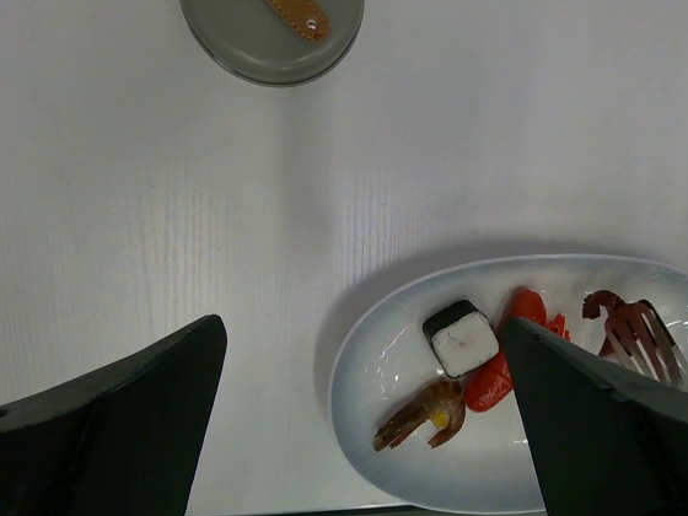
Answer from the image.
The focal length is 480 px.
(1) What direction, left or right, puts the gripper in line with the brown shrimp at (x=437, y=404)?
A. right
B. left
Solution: A
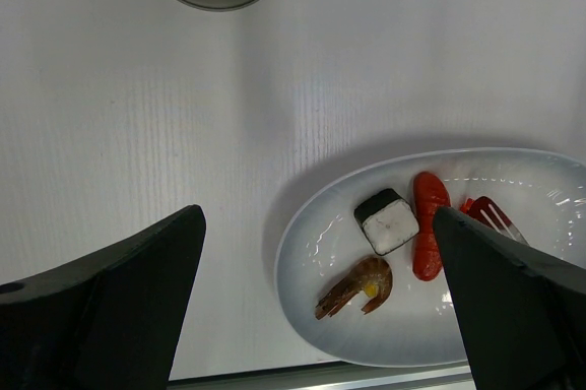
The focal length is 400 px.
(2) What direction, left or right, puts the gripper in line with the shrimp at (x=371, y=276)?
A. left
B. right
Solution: B
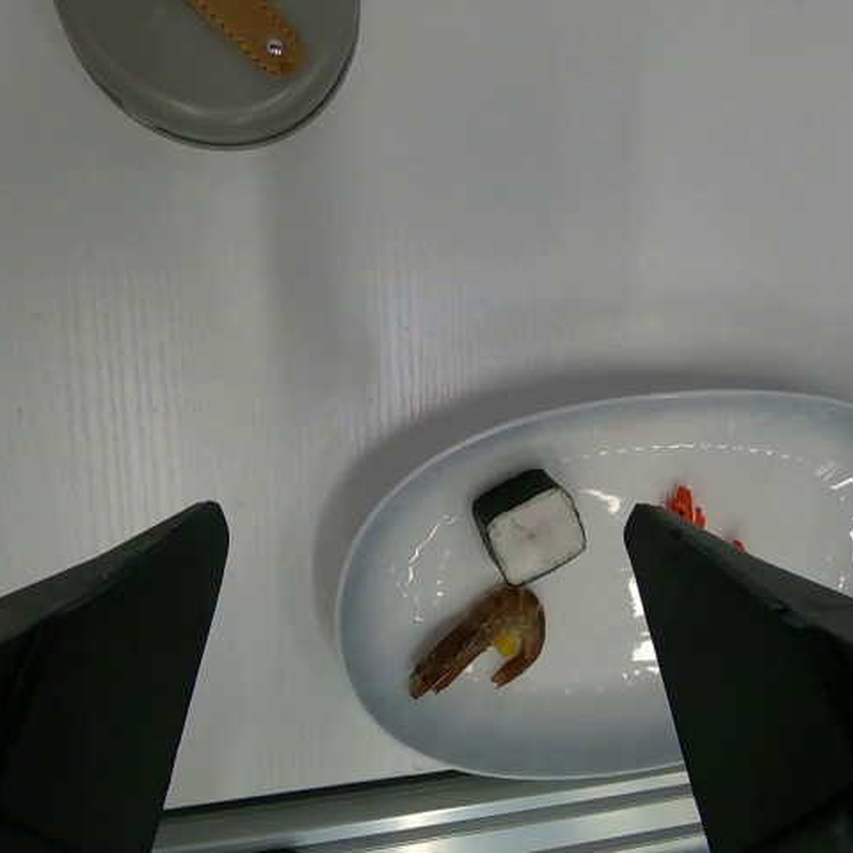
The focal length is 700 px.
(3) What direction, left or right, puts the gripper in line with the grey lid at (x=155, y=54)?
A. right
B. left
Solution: B
